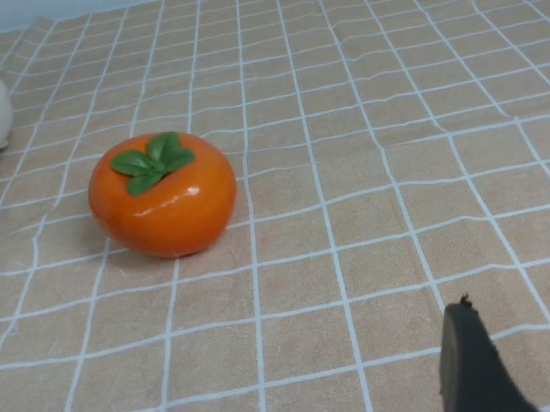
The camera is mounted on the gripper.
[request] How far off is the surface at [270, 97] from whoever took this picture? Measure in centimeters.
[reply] 47.0
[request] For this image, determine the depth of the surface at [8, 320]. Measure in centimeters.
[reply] 32.9
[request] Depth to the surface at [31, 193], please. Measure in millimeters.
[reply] 431
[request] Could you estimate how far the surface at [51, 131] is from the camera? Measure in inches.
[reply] 19.9
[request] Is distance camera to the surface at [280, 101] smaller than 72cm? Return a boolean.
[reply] true
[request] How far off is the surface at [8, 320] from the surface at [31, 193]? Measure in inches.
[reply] 5.2
